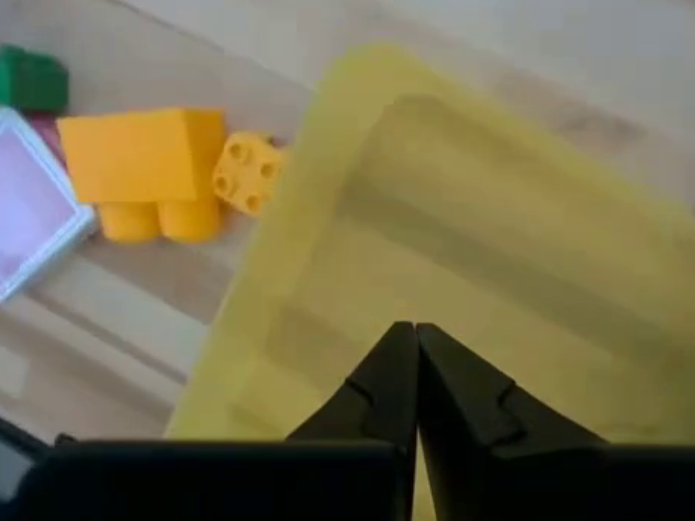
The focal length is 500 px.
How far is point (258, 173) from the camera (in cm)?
20.9
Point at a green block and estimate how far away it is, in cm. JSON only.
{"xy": [14, 76], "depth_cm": 21.7}
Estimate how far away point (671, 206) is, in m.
0.20
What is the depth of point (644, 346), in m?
0.21
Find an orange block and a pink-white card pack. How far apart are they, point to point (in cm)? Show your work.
Orange block: at (143, 155), depth: about 20.9 cm
Pink-white card pack: at (8, 215), depth: about 25.2 cm
Offset across the image: about 9.3 cm
Depth offset = 25.2 - 20.9 = 4.3 cm
Distance = sqrt(offset across the image^2 + depth offset^2) = sqrt(9.3^2 + 4.3^2) = 10.2 cm
